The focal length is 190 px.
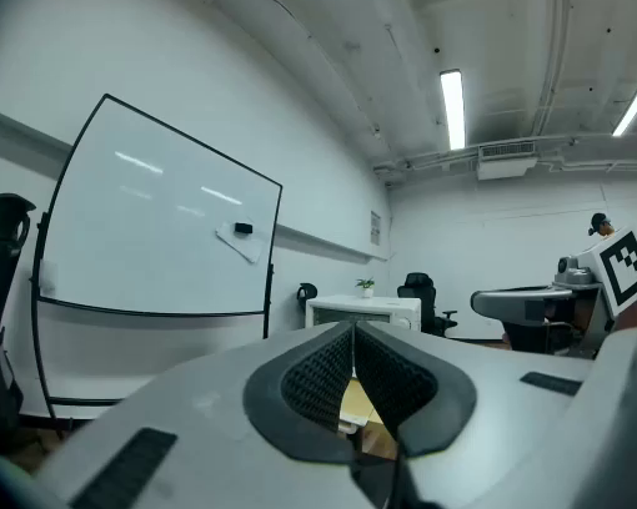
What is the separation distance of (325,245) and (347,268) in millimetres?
568

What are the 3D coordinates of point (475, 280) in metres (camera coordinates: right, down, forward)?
(2.538, 0.502, 2.478)

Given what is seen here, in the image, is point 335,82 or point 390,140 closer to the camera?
point 335,82

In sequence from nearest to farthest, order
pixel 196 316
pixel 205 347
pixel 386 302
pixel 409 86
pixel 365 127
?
pixel 386 302, pixel 196 316, pixel 205 347, pixel 409 86, pixel 365 127

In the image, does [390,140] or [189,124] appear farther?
[390,140]

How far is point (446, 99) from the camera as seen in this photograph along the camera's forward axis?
117.9 centimetres

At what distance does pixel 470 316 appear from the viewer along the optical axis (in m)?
2.463

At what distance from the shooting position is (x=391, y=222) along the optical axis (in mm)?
3539

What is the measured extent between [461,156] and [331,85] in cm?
235.1

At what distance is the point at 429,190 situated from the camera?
3.104 meters

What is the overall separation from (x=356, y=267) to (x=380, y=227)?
3.164 ft

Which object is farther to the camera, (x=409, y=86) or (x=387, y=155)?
(x=387, y=155)

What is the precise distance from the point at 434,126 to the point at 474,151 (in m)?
0.892

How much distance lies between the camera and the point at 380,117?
6.838 feet

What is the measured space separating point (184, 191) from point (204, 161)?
0.198 meters

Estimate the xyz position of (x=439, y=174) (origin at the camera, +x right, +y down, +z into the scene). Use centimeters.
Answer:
(233.2, -154.9, 298.8)

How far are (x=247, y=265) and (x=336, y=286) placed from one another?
141.7cm

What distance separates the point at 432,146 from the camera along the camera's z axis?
239.9 centimetres

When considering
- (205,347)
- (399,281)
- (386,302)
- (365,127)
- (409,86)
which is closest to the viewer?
(386,302)

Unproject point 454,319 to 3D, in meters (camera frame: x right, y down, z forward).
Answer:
(2.207, 1.174, 2.624)

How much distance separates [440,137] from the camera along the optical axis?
2.105m

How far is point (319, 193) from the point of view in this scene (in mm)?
1894

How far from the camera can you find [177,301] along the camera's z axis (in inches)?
32.46
